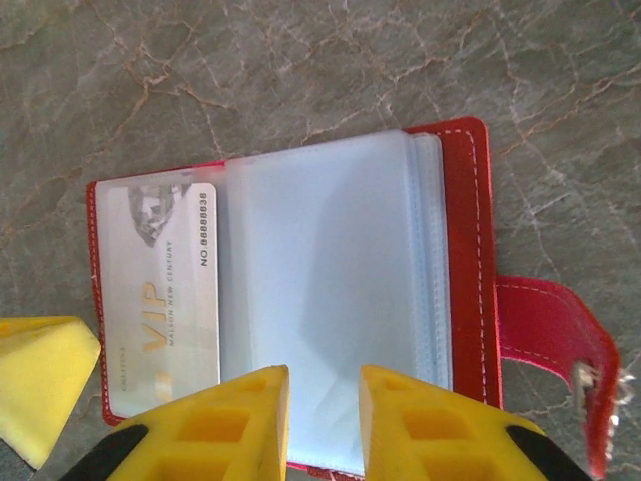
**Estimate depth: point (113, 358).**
About 6.2 inches

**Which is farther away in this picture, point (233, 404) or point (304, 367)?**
Point (304, 367)

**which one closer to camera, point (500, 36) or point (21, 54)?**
Point (500, 36)

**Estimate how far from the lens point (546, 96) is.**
About 3.9 inches

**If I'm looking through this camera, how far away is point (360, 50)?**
About 4.7 inches

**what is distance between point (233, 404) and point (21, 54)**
About 9.0 inches

